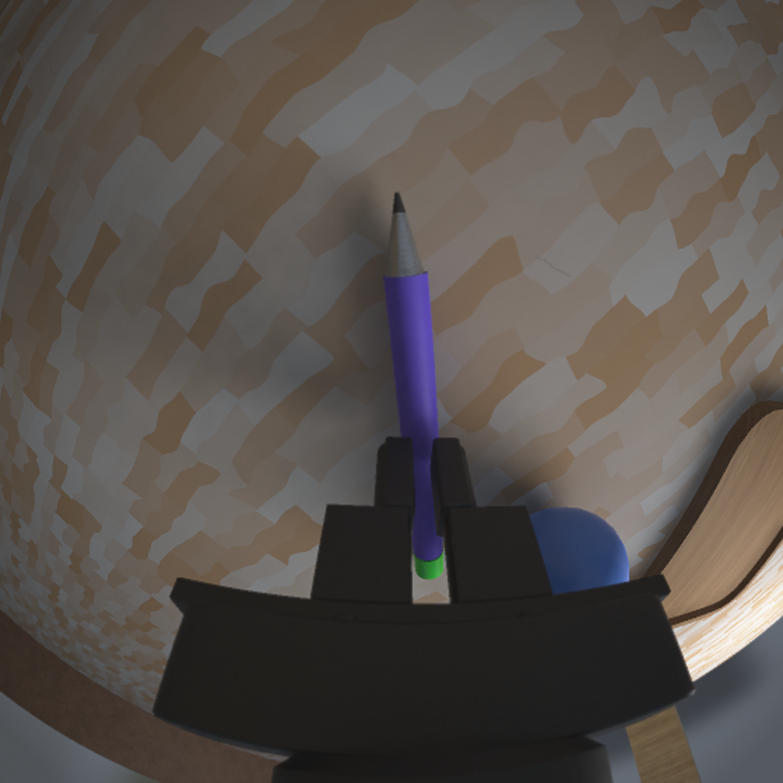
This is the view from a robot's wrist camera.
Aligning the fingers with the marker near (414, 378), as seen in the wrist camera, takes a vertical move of one inch up.
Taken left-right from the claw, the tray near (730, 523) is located eight inches to the right.
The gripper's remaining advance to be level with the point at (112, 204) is one inch.
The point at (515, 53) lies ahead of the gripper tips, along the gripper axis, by one inch.
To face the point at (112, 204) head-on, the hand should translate four inches to the left and three inches up.
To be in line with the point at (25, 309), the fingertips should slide seven inches to the left.
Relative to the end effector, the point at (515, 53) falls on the right.
